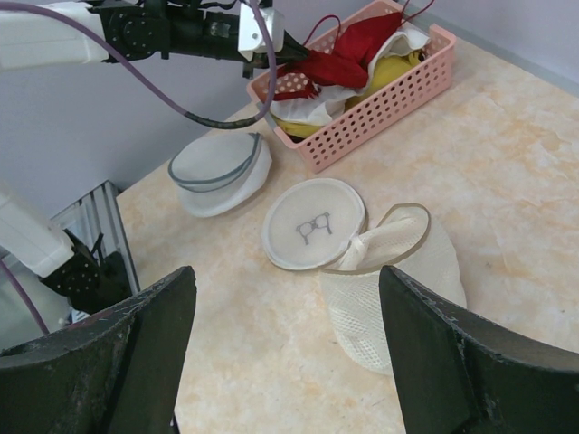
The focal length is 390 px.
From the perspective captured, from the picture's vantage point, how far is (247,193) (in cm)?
63.3

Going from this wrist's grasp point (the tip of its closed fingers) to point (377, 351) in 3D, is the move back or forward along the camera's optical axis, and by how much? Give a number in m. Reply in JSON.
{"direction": "forward", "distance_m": 0.270}

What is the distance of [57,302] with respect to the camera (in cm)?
70.1

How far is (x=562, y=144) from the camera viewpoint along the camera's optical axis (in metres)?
0.510

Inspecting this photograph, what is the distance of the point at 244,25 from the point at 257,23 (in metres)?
0.019

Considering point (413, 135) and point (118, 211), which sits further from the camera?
point (118, 211)

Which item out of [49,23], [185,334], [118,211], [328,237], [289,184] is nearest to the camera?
[185,334]

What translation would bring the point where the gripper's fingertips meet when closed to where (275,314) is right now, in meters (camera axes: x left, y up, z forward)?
(0.018, -0.112, 0.389)

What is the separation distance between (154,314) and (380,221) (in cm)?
44.2

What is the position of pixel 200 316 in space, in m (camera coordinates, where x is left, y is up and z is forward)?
(0.132, -0.148, 0.581)

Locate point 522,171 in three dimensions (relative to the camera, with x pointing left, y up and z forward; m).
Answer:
(-0.310, 0.061, 0.511)

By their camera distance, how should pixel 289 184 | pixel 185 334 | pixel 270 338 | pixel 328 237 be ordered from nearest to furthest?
1. pixel 185 334
2. pixel 270 338
3. pixel 328 237
4. pixel 289 184

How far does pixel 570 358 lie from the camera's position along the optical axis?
66mm

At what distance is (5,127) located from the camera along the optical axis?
2.281 feet

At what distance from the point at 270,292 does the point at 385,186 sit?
0.229 meters

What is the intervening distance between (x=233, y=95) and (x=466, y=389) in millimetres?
847

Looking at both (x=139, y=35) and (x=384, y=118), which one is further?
(x=384, y=118)

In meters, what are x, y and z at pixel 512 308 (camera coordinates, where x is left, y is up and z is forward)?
(-0.251, -0.103, 0.431)

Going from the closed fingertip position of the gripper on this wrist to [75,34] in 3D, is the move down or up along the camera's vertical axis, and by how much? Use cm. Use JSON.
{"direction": "up", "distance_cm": 21.5}

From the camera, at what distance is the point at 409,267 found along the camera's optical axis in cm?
36.2

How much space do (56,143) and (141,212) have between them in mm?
208

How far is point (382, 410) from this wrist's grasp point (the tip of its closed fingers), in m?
0.353

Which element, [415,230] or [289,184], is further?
[289,184]

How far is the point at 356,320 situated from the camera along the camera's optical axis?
42.4 centimetres

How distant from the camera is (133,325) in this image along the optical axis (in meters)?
0.091

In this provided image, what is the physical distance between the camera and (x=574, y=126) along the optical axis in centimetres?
51.6

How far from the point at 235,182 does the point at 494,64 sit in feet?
1.509
